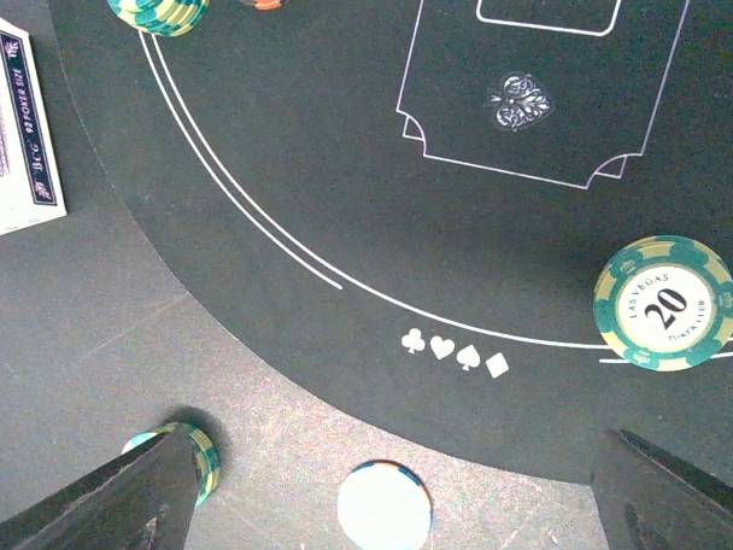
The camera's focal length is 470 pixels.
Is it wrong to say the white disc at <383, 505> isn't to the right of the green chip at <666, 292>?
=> no
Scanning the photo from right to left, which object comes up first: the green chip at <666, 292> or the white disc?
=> the green chip
